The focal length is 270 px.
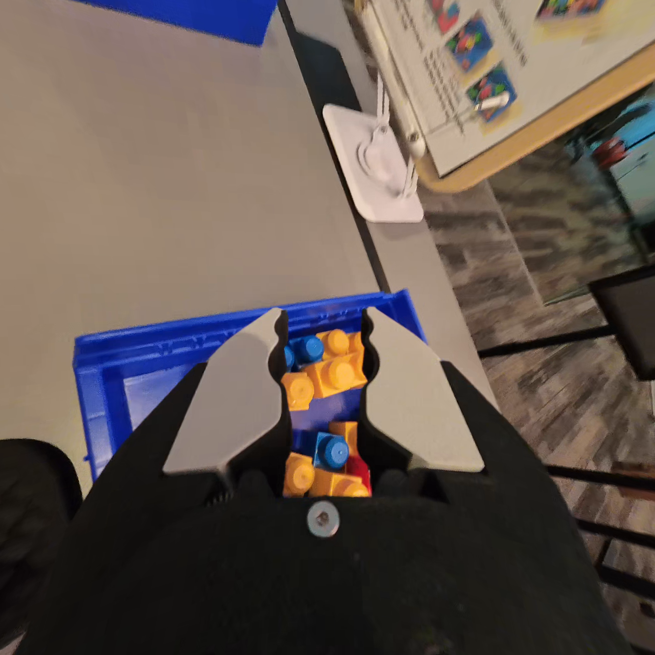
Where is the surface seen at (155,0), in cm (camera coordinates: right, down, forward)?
(-21.4, -40.6, 34.1)

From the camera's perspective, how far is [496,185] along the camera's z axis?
2547mm

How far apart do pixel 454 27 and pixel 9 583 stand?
613 millimetres

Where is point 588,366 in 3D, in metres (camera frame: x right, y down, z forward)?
(2.299, 0.343, 2.416)

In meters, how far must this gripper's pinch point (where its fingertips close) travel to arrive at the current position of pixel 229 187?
0.292

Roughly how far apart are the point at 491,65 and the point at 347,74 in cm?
36.5

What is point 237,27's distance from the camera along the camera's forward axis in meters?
0.401

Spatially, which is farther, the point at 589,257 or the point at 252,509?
the point at 589,257

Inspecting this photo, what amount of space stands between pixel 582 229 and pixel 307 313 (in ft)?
15.491

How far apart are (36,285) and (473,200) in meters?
2.652

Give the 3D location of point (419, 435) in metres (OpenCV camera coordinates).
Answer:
(0.023, 0.027, 0.070)

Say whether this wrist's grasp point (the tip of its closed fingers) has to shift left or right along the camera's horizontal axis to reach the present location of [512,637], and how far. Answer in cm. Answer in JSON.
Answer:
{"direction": "right", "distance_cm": 2.7}

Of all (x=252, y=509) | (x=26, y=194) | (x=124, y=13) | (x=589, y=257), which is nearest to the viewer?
(x=252, y=509)

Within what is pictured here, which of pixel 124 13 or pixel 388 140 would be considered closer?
pixel 124 13

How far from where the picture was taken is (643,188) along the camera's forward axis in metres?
4.681

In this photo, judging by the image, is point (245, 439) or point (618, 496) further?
point (618, 496)

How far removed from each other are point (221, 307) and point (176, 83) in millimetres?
304

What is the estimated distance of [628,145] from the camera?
15.172 feet

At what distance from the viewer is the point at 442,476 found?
0.200 feet

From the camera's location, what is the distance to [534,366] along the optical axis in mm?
1965

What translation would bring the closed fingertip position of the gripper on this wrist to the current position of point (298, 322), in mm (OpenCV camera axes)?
(-28, 2, 127)

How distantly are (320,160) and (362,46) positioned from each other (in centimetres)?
254.2

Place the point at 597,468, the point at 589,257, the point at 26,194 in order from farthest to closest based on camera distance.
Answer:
the point at 589,257 > the point at 597,468 > the point at 26,194

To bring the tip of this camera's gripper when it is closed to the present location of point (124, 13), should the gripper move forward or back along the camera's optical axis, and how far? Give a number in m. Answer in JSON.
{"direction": "forward", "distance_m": 0.198}

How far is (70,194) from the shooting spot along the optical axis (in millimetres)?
264

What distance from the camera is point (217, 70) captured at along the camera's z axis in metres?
0.388

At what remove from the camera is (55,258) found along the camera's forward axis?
0.246 meters
